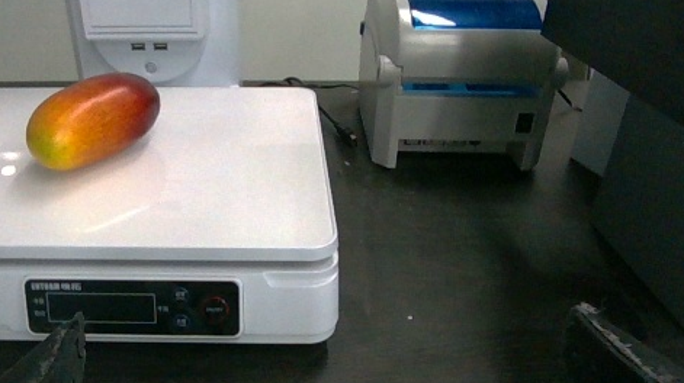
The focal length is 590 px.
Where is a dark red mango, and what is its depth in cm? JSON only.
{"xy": [93, 121], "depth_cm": 41.0}
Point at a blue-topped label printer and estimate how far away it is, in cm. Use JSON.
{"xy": [463, 68], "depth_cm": 57.1}
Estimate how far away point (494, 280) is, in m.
0.469
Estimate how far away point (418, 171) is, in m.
0.623
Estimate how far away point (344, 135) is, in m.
0.695
